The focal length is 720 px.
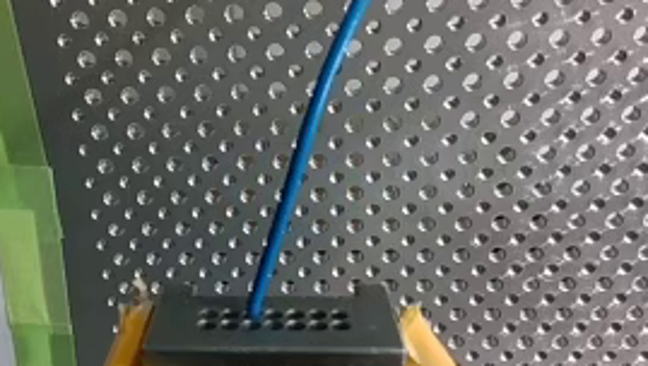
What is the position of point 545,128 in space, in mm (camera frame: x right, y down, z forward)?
(115, -28, 392)

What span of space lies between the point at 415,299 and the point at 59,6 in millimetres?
257

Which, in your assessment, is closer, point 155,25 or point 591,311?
point 155,25

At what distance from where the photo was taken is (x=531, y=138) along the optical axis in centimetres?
39.7

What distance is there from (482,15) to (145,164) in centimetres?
19.5

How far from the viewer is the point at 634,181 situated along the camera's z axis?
0.40 meters

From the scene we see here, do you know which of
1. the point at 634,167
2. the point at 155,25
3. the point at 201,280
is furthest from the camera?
the point at 201,280

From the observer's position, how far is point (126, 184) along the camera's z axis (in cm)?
40.8

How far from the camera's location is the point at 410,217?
1.354ft

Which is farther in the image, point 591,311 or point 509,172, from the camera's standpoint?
point 591,311

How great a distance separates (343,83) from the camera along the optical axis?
0.38 metres

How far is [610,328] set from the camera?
44.1 cm

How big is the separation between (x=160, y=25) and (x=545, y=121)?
0.675 ft

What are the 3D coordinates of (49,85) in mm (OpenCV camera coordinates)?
(-147, -53, 384)

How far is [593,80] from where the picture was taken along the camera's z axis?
1.269ft

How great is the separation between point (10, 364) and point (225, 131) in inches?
8.74

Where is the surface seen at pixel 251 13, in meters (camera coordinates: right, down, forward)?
(-0.037, -0.085, 0.369)

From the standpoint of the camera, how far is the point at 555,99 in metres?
0.39

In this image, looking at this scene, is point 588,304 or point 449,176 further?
point 588,304

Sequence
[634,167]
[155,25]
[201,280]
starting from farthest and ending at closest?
[201,280]
[634,167]
[155,25]

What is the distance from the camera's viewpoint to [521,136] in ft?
1.29

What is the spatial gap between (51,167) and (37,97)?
4.0 cm

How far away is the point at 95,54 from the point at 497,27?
20.5 centimetres
